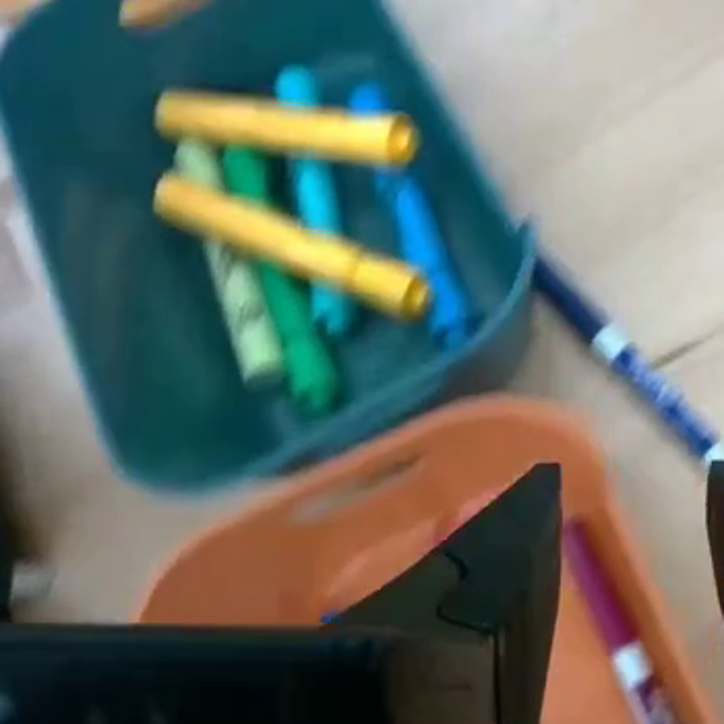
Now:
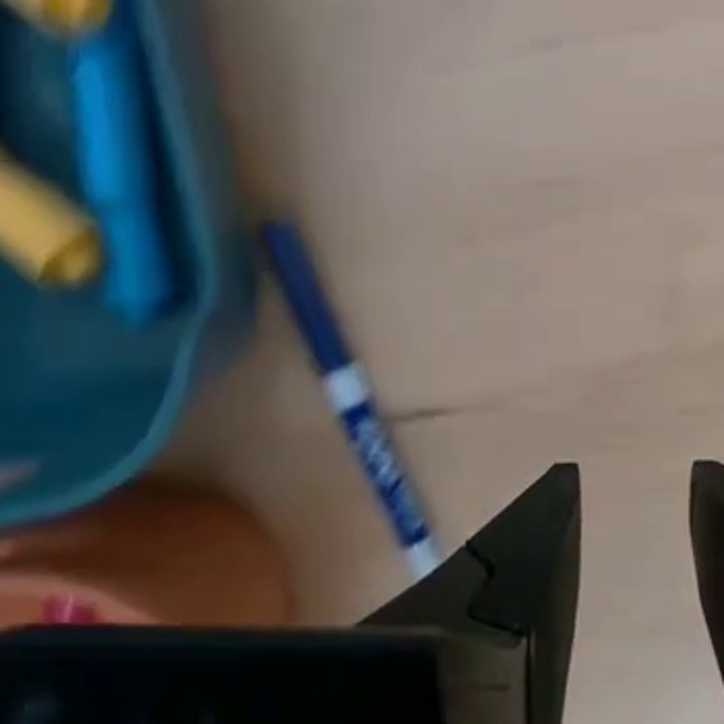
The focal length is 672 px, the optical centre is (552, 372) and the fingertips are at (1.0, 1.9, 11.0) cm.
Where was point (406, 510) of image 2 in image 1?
[693, 421]
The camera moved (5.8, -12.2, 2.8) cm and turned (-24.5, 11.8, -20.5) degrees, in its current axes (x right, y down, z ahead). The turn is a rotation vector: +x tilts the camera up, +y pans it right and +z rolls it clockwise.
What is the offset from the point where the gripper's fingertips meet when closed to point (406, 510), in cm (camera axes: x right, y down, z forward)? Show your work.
Match in image 1: (693, 421)
Lens distortion: small
With the camera's turn undone = (693, 421) rotated by (24.5, -11.8, 20.5) degrees = (583, 155)
Disparity in y = 155 - 510 = -355 px
Pixels from centre = 155 - 372 = -217 px
Depth = (focal length * move down - pixels from centre * move ahead) / disparity = (672 * (-12.2) - (-217) * 2.8) / (-355) = (-8198.4 - (-607.6)) / (-355) = -7590.8 / (-355) = 21.4 cm
Right of the camera = (x - centre x) * depth / focal length = (406 - 552) * 21.4 / 672 = -4.6 cm
Down from the camera = (y - centre y) * depth / focal length = (510 - 372) * 21.4 / 672 = 4.4 cm
Offset = (right, down, depth) - fingertips = (-4.6, 4.4, 21.4) - (1.0, 1.9, 11.0) = (-5.6, 2.5, 10.4) cm
Between the fingers? no
